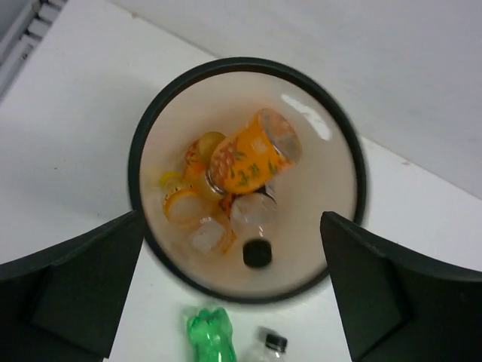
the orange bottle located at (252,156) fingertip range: 14 cm
